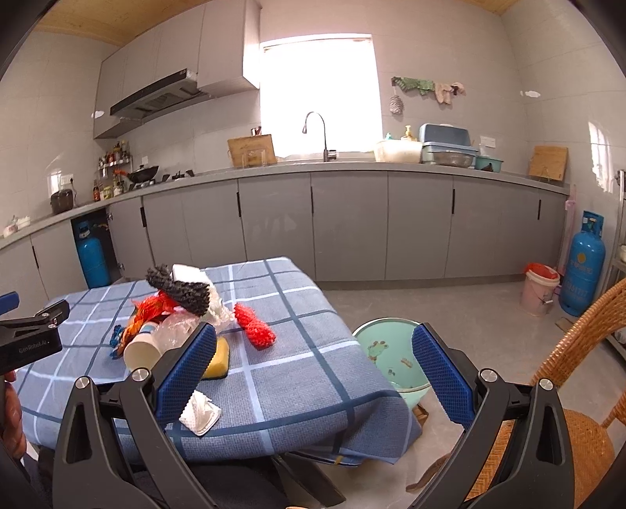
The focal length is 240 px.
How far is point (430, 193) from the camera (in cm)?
122.4
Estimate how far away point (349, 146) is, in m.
1.686
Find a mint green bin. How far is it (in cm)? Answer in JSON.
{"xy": [391, 354], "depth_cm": 59.1}
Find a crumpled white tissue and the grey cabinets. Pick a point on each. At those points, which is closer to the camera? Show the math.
Crumpled white tissue: pixel (200, 409), depth ≈ 21.1 cm
Grey cabinets: pixel (352, 223), depth ≈ 133.7 cm
Compare the depths: 21.1 < 133.7
Closer to the camera: crumpled white tissue
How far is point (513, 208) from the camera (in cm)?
117.2
